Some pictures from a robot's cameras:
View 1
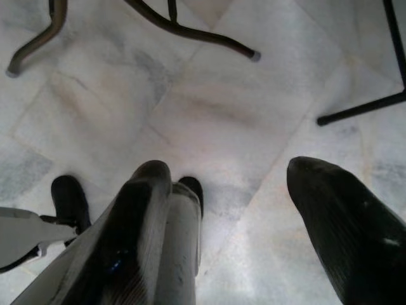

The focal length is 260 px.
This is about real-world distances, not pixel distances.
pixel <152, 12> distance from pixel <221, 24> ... 10.3 in.
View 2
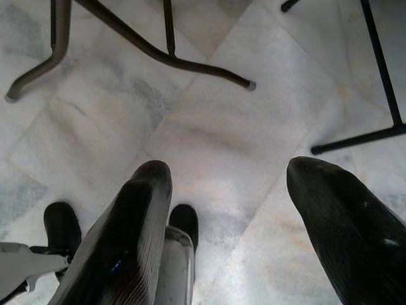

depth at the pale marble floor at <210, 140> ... 26.1 in.
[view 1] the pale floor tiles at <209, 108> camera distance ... 25.7 in.
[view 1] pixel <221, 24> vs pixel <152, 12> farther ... Pixel <221, 24>.
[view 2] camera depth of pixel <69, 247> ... 23.2 in.
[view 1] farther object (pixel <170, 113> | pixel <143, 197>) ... Pixel <170, 113>.
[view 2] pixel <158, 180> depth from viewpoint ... 3.3 in.
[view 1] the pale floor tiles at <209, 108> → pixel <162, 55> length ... 7.4 in.
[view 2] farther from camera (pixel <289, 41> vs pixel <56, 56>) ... Pixel <289, 41>.
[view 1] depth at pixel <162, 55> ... 26.3 in.
